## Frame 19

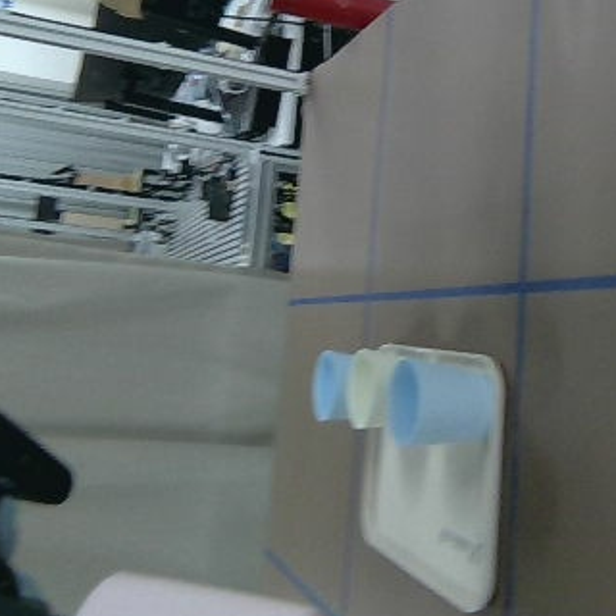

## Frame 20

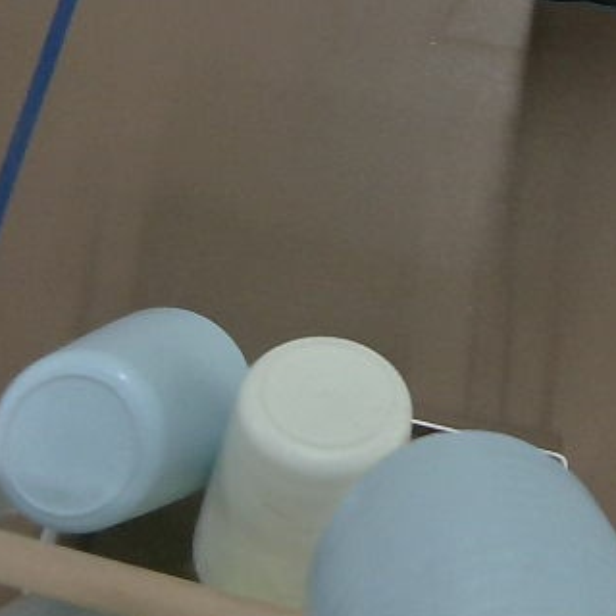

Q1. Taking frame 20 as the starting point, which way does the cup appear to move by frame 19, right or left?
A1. right

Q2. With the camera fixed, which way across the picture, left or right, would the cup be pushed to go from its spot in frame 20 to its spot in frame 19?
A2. right

